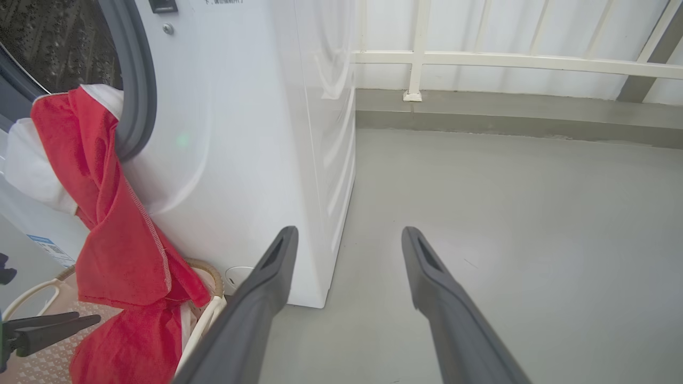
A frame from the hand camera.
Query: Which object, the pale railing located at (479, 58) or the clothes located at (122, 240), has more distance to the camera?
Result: the pale railing
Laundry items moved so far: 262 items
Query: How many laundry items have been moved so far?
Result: 262 items.
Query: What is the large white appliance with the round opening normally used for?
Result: It is normally used for doing laundry.
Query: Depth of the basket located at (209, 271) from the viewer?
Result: about 36.7cm
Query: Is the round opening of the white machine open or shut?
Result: Open.
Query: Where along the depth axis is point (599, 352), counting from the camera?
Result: about 34.8cm
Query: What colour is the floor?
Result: The floor is grey.
